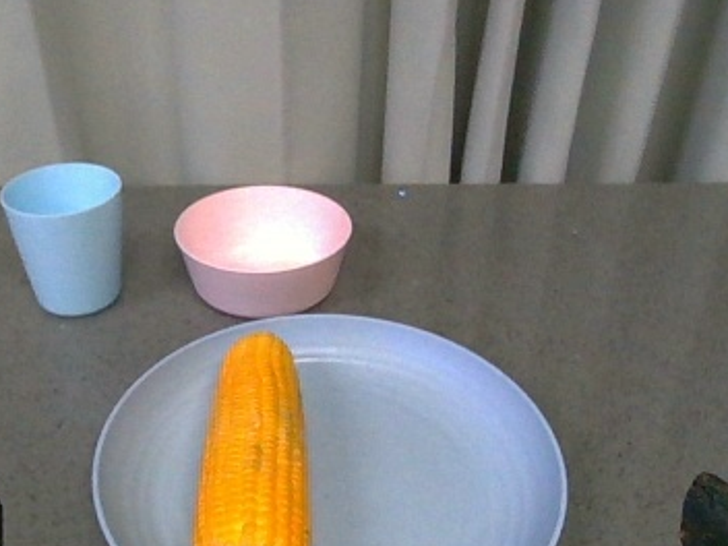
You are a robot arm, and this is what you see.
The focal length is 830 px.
If the cup had been mistakenly moved to exactly where the corn is, which way would it need to go back in the image, right or left?
Answer:
left
Cropping in from just one edge, from which edge, top or bottom, would the corn survive longer than the cup?
Answer:
top
Is the corn the wrong answer to 'which is more to the right in this image, the corn or the cup?'
Answer:
no
If the corn were picked up and set down right beside the cup, would it have moved mostly toward the camera or away from the camera?
Answer:
away from the camera
Once the picture is rotated 180 degrees, which would have the smaller top-origin y pixel value, the corn or the cup?
Answer:
the corn
